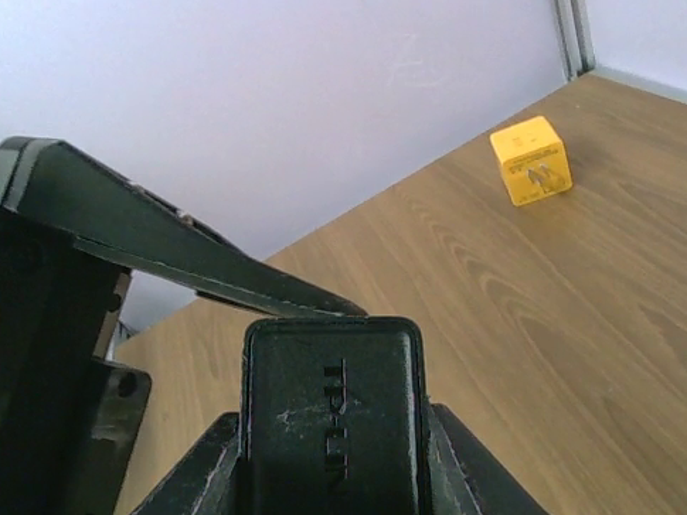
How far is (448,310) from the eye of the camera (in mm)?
509

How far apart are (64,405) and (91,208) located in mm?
57

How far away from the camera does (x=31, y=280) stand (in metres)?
0.12

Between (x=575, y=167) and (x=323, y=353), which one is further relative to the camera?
(x=575, y=167)

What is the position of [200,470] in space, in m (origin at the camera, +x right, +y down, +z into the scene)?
(-0.018, 0.027, 0.071)

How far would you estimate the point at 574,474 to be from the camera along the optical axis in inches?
14.14

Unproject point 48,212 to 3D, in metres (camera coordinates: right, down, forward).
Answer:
(-0.062, -0.009, 0.115)

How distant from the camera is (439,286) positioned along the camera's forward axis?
1.756 ft

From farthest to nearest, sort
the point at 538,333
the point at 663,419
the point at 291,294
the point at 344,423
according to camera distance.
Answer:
the point at 538,333, the point at 663,419, the point at 291,294, the point at 344,423

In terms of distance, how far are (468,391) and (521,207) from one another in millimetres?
224

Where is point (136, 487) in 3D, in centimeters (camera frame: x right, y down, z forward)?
(-19.1, 21.2, 50.7)

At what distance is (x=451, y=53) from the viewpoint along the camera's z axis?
706 mm

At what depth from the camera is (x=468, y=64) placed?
2.365ft

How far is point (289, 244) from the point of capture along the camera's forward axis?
0.77 meters

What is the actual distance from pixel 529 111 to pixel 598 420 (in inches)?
17.54

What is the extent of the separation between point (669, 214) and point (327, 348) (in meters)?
0.49

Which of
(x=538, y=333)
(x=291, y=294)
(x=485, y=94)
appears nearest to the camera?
(x=291, y=294)

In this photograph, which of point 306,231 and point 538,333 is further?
point 306,231

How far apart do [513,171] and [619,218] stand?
0.11 m

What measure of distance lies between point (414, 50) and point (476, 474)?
0.69 metres

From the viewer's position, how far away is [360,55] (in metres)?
0.67

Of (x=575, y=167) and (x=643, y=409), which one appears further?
(x=575, y=167)

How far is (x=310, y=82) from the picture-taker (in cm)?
67.0
